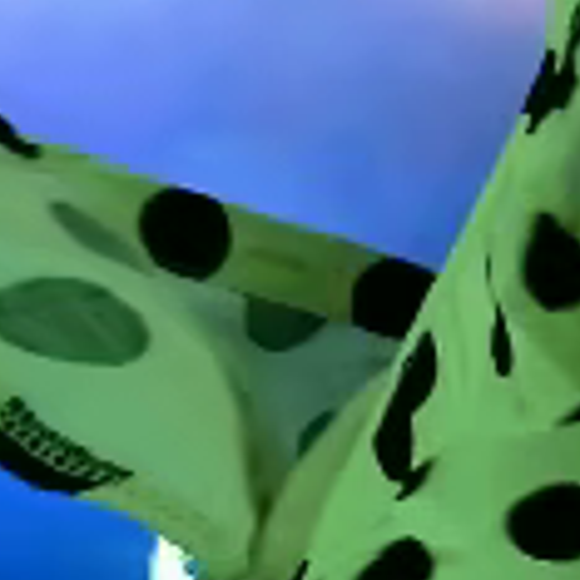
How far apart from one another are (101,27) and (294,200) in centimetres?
7.4

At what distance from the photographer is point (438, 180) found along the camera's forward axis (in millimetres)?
371

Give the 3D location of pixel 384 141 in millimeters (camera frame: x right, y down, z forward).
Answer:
(28, -44, 364)

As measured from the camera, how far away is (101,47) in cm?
33.1

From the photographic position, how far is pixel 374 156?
1.194ft

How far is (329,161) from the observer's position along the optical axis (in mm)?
359

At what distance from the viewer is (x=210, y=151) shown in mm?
348

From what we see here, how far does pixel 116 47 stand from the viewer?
0.333 m

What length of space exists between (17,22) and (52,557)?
155 mm

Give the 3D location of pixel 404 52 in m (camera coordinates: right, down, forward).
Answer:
(0.032, -0.068, 0.356)

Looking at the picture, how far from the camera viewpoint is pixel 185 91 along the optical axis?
1.122 ft

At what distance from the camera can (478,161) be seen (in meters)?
0.371

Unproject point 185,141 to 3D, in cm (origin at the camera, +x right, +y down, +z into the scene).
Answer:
(-3.0, -4.2, 34.5)

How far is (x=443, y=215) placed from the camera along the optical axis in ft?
1.221
